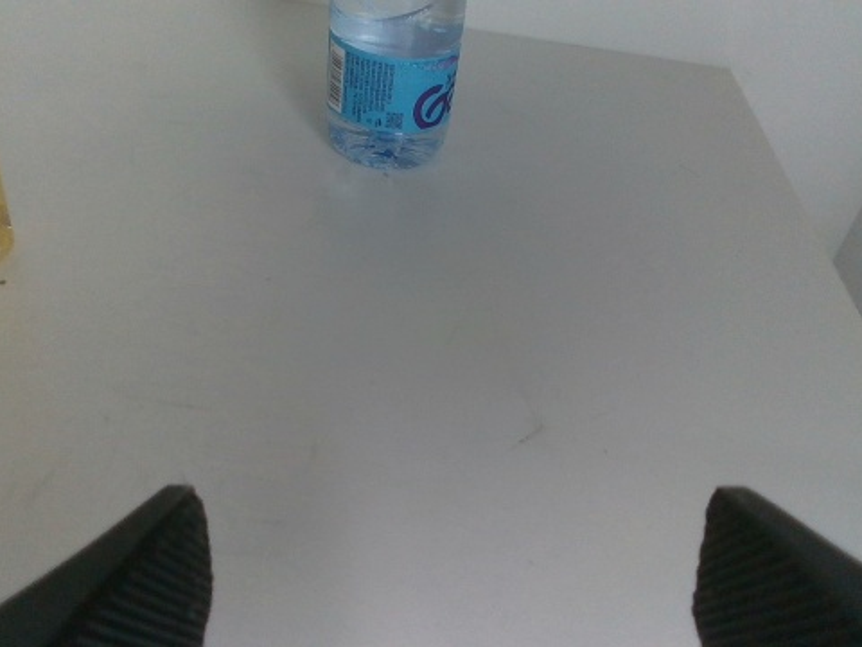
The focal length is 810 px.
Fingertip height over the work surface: 4.4 inches
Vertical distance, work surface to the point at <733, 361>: 0.0 inches
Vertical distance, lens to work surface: 8.3 inches
